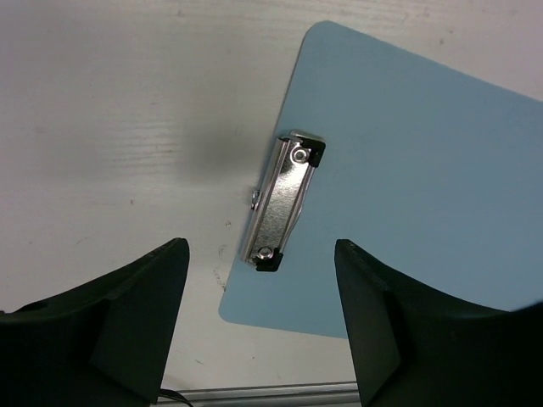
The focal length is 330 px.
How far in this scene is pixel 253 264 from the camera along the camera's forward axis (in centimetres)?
23.0

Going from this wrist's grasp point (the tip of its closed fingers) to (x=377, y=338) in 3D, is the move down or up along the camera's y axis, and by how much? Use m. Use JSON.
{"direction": "down", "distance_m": 0.019}

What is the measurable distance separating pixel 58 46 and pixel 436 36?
202 mm

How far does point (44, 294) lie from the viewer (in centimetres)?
23.4

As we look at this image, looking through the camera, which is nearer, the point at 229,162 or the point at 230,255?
the point at 229,162

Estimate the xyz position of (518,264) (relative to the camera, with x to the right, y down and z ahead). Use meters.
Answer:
(0.201, 0.046, 0.269)

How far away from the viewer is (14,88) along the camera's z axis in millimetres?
174

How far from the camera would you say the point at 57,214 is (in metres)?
0.21

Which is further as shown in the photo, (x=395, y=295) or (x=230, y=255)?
(x=230, y=255)

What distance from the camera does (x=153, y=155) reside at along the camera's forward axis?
198 millimetres

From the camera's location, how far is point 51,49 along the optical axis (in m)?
0.17

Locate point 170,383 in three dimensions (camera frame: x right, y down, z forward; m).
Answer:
(-0.092, 0.156, 0.290)

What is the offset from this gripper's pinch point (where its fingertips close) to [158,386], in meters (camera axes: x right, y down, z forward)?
(-0.033, 0.044, -0.038)

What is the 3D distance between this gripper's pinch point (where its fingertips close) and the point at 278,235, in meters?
0.07

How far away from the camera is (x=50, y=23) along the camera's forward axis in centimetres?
16.2

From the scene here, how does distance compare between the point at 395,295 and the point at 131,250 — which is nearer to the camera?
the point at 395,295

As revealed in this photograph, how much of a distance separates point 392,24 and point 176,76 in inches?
4.74

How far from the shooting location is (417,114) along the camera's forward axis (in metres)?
0.20

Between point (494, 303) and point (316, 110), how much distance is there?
0.784 ft

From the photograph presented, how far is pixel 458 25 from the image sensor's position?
7.15 inches

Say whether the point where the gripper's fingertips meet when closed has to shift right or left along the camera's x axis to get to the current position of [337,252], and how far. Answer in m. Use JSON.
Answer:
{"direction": "right", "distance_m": 0.033}

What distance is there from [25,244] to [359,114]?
0.753ft

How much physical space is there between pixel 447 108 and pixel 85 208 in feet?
0.77

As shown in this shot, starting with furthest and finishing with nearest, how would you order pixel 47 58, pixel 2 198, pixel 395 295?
pixel 2 198 > pixel 47 58 > pixel 395 295

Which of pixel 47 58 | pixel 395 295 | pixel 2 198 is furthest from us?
pixel 2 198

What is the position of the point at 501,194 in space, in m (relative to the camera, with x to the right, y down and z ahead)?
(0.164, -0.009, 0.236)

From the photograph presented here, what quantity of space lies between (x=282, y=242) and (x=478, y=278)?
0.566 feet
